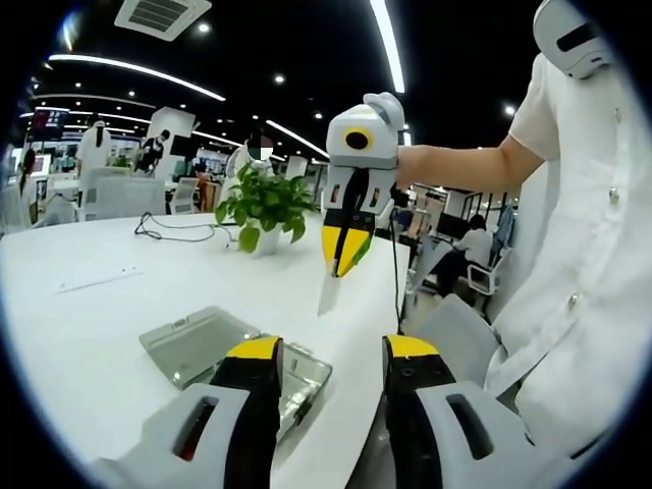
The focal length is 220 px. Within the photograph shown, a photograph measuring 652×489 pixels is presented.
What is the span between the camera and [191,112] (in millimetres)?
3726

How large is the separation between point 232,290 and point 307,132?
206.48 inches

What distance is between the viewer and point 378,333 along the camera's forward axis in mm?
432

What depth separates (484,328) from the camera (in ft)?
0.733

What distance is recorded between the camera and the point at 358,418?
0.211 meters

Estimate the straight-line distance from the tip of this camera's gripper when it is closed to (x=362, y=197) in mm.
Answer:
163

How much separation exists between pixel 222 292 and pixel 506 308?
0.523 metres

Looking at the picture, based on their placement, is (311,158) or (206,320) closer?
(206,320)

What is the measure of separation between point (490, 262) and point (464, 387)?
2.771m

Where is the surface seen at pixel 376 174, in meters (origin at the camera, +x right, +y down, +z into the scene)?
(0.051, -0.077, 0.227)

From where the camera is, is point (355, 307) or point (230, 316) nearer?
point (230, 316)

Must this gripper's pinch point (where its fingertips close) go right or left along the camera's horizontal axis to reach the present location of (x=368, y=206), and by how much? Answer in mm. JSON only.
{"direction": "right", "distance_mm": 35}

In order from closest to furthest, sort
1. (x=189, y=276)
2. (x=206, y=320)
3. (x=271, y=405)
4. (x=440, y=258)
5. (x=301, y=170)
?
(x=271, y=405), (x=206, y=320), (x=189, y=276), (x=440, y=258), (x=301, y=170)

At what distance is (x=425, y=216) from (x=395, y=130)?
16.319ft

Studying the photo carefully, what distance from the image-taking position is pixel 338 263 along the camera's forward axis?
0.200 metres

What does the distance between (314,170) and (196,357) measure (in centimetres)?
540.2

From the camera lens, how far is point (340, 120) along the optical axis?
0.616ft

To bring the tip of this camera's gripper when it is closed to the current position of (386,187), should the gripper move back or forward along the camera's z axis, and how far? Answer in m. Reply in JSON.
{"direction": "forward", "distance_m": 0.103}

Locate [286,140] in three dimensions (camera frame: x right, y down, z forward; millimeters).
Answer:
(-1145, -2693, 5062)

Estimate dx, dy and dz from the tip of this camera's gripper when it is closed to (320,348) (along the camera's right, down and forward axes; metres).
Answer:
(-0.022, 0.128, 0.232)

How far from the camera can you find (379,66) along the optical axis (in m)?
2.207

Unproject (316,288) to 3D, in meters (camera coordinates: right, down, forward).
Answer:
(-0.040, 0.125, 0.585)

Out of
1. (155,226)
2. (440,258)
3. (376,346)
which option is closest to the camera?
(376,346)

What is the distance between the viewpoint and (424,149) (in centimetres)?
27.0

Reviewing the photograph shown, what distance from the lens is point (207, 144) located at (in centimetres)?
446.0

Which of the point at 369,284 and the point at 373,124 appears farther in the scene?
the point at 369,284

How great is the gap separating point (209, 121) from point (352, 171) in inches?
231.77
